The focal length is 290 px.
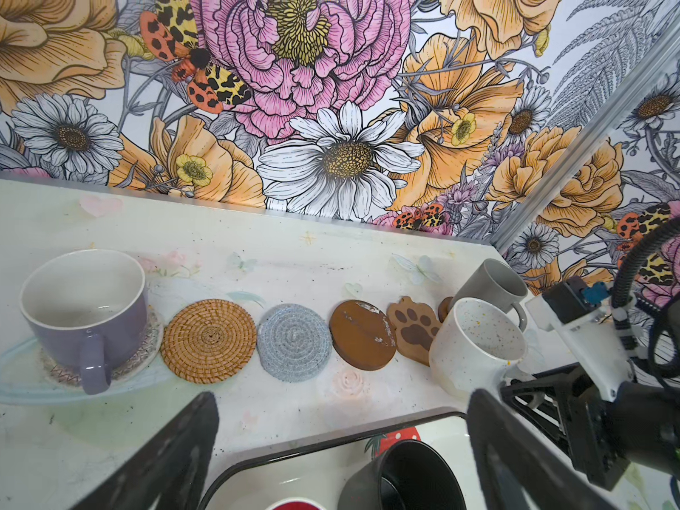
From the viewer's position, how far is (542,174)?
752mm

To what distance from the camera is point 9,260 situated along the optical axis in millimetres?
349

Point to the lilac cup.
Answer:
[84, 309]

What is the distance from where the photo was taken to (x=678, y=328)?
0.583ft

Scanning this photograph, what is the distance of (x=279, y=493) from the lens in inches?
11.23

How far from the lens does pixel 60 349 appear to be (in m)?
0.25

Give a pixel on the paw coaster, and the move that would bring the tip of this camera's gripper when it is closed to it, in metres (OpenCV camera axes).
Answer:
(412,328), offset (0.124, 0.069, 0.395)

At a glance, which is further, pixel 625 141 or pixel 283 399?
pixel 625 141

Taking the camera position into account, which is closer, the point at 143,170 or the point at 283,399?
the point at 283,399

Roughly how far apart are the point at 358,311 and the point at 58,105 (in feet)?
1.73

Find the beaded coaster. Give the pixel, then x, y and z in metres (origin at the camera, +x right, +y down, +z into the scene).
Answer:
[145,349], at (-0.216, 0.098, 0.326)

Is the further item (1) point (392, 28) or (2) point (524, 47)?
(2) point (524, 47)

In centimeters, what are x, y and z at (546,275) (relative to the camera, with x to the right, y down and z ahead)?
(56.4, 5.2, 77.3)

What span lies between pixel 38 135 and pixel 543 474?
0.66 meters

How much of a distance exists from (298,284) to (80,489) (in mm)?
306

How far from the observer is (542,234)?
786 mm

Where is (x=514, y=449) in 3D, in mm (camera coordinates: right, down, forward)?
(44, 45, 72)

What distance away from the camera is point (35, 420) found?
0.26 metres

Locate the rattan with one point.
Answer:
(208, 340)

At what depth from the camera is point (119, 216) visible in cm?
44.8

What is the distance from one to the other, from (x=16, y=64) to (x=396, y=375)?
65.0 centimetres
